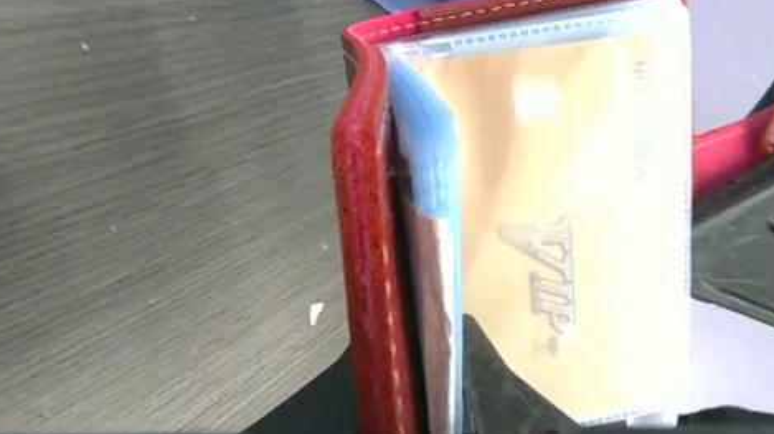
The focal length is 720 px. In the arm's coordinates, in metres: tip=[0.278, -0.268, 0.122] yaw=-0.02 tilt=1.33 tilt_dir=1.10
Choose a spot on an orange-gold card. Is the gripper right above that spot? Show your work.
Orange-gold card: pixel (578, 235)
Where the gripper would land: (92, 335)
Gap right in the picture ~ 0.011 m
Gap up in the picture ~ 0.017 m
Picture right, in the arm's axes = (cos(yaw), sin(yaw)) = (cos(-0.02), sin(-0.02)) = (1.000, -0.020)
Picture up, in the arm's axes = (-sin(yaw), cos(yaw)) = (0.020, 1.000)
Move = gap right * picture right + gap up * picture up = 0.011 * (1.000, -0.020) + 0.017 * (0.020, 1.000) = (0.011, 0.017) m
Target = tip + move = (0.278, -0.268) + (0.011, 0.017) = (0.289, -0.251) m
Distance to move = sqrt(0.011**2 + 0.017**2) = 0.02025 m
Lined up (within 0.02 m)? 0.02025 >= 0.02, so no
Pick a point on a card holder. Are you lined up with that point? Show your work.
Card holder: pixel (363, 251)
Where the gripper would land: (92, 335)
Gap right in the picture ~ -0.067 m, ignoring height (the point only appears right of the landing spot because of the viewpoint)
Gap up in the picture ~ 0.003 m
Picture right, in the arm's axes = (cos(yaw), sin(yaw)) = (cos(-0.02), sin(-0.02)) = (1.000, -0.020)
Picture up, in the arm's axes = (-sin(yaw), cos(yaw)) = (0.020, 1.000)
Move = gap right * picture right + gap up * picture up = -0.067 * (1.000, -0.020) + 0.003 * (0.020, 1.000) = (-0.067, 0.004) m
Target = tip + move = (0.278, -0.268) + (-0.067, 0.004) = (0.211, -0.264) m
Distance to move = sqrt((-0.067)**2 + 0.004**2) = 0.067 m
Lined up (within 0.02 m)? 0.067 >= 0.02, so no
